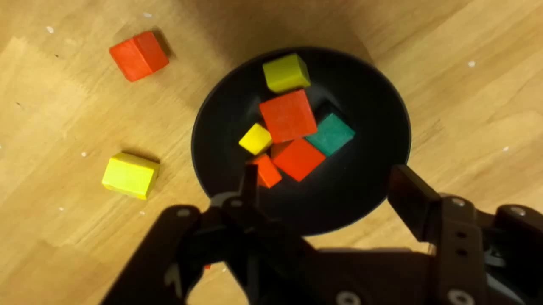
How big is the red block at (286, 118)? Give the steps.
Physical size ≈ 3.9 cm
Opposite edges: (266, 125), (311, 110)
Apparent size = √((311 − 266)² + (125 − 110)²) = 47 px
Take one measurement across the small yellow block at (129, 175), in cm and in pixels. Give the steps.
Physical size ≈ 3.7 cm
Opposite edges: (124, 193), (136, 156)
Apparent size = √((136 − 124)² + (193 − 156)²) = 39 px
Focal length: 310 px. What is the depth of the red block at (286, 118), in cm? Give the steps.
Depth = focal length × physical size / apparent size = 310 × 3.9 / 47 = 25.7 cm
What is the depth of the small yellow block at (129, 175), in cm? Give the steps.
Depth = focal length × physical size / apparent size = 310 × 3.7 / 39 = 29.4 cm
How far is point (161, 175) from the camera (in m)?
0.327
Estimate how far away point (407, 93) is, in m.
0.287
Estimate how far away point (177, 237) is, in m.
0.097
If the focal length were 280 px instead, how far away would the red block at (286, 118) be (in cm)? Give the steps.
Depth = focal length × physical size / apparent size = 280 × 3.9 / 47 = 23.2 cm
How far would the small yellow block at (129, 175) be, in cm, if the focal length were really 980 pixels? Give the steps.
Depth = focal length × physical size / apparent size = 980 × 3.7 / 39 = 93.0 cm
